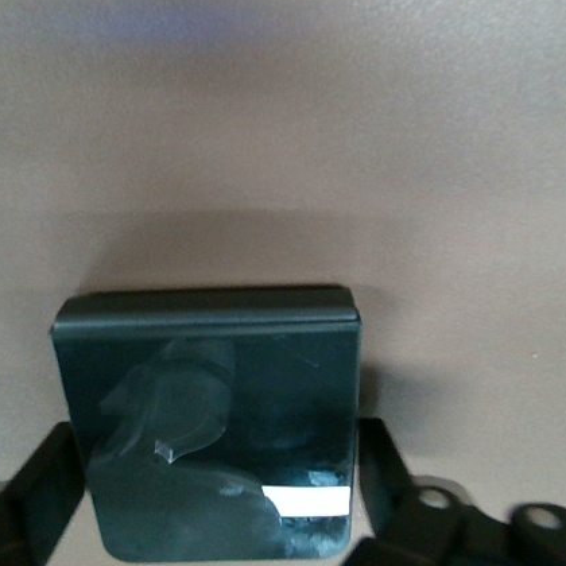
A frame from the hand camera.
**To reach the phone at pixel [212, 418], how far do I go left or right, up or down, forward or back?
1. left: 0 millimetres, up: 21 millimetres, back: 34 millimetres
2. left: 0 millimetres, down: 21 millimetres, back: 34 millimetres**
1

